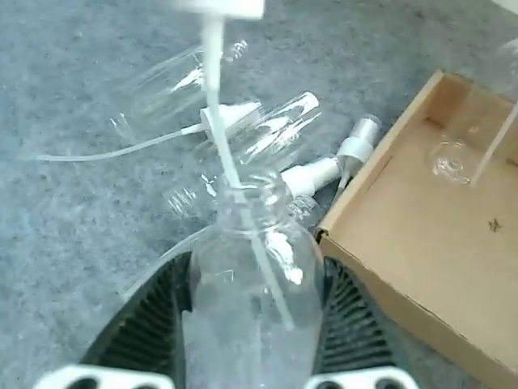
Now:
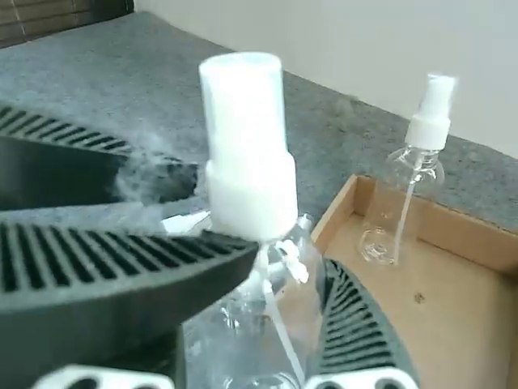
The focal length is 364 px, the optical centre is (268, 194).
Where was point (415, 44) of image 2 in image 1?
out of view
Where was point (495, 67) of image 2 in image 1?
out of view
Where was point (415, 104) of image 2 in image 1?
out of view
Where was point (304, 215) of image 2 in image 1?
[369, 117]
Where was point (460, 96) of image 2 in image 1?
out of view
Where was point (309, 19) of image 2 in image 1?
out of view
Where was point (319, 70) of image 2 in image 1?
out of view
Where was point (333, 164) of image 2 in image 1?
[406, 58]
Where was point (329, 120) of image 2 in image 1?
[405, 0]
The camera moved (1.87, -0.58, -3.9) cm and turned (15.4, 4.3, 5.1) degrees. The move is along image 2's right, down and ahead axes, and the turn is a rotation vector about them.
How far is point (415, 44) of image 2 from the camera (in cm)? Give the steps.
In image 1: out of view, so can't triangulate
Depth by eye ≈ 40.4 cm
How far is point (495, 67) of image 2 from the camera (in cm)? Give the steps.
In image 1: out of view, so can't triangulate
Depth by eye ≈ 36.8 cm
